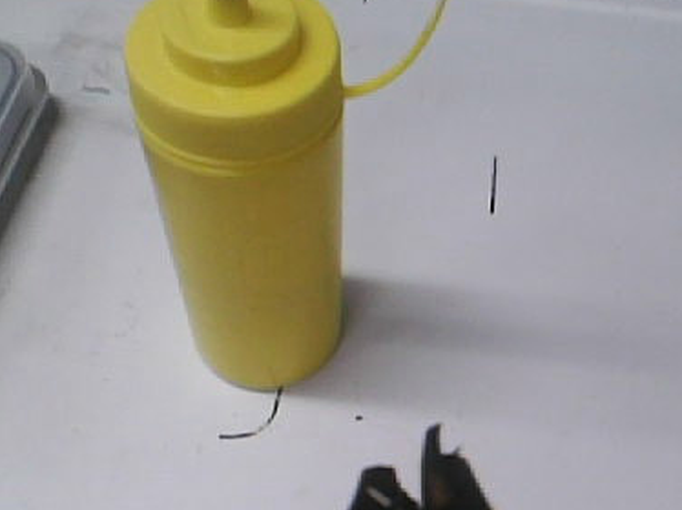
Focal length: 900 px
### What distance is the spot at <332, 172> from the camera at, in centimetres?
Roughly 28.3 cm from the viewpoint.

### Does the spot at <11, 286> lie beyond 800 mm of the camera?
no

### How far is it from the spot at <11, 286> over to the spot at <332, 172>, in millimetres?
I'd say 186 mm.

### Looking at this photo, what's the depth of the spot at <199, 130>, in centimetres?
It's roughly 24.7 cm from the lens.

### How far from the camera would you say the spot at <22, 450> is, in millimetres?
Approximately 356 mm.

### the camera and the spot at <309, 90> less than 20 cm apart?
no

